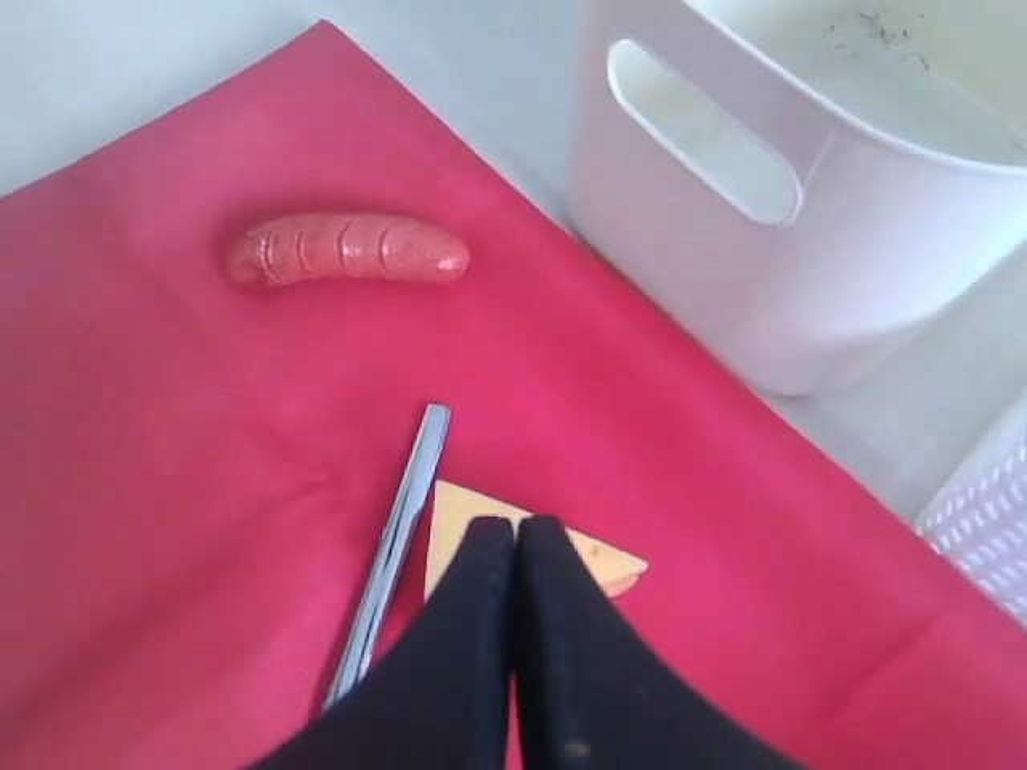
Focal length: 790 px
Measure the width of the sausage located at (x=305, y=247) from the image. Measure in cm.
2.5 cm
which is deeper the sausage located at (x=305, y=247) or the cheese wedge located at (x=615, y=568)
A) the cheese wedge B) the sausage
B
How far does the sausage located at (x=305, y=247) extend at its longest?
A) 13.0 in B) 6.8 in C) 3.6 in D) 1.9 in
C
